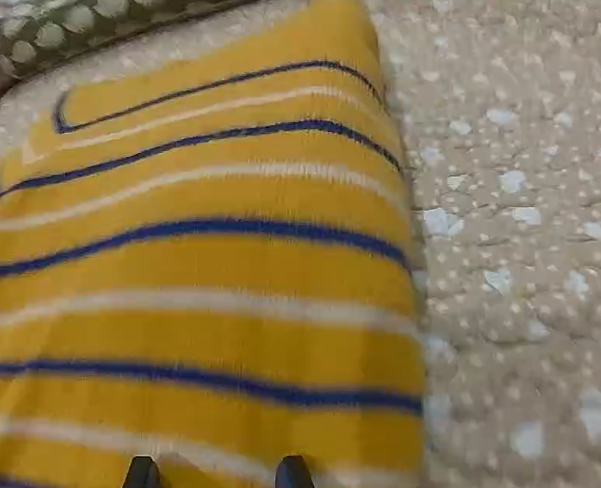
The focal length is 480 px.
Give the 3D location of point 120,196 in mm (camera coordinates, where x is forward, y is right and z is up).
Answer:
(154, -60, 17)

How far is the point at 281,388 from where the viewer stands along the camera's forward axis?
10.5cm

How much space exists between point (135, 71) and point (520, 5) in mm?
341

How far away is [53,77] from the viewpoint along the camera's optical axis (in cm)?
52.4

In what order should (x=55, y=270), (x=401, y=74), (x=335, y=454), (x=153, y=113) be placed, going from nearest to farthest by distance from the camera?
(x=335, y=454) → (x=55, y=270) → (x=153, y=113) → (x=401, y=74)

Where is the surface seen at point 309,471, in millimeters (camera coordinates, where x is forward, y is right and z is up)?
(94, 3, -48)

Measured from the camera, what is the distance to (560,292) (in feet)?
0.47

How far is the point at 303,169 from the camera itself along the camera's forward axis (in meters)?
0.14

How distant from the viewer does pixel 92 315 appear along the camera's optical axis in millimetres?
124

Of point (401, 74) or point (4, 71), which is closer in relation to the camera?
point (401, 74)

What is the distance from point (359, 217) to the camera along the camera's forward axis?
12.7 centimetres

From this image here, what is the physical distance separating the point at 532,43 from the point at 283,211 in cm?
27.9

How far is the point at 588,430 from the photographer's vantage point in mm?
107

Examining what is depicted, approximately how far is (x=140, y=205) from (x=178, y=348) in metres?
0.06

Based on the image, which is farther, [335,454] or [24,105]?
[24,105]

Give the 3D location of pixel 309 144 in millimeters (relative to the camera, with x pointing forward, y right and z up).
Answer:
(142, 3, 30)

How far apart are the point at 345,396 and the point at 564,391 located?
0.224 ft

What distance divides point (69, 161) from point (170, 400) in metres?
0.13

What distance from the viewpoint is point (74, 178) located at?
176mm

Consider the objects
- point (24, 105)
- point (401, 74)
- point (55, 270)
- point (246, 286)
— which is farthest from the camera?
point (24, 105)

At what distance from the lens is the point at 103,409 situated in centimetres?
10.9

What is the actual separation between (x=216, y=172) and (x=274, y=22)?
1.053ft

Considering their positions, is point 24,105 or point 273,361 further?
point 24,105
